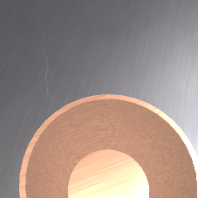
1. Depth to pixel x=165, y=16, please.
Maybe 25.9 cm.
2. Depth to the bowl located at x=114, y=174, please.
Maybe 19.2 cm.
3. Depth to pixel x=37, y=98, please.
Maybe 22.0 cm.
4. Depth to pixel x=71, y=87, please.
Maybe 22.5 cm.
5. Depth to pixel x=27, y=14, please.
Maybe 25.8 cm.
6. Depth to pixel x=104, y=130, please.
Maybe 19.6 cm.
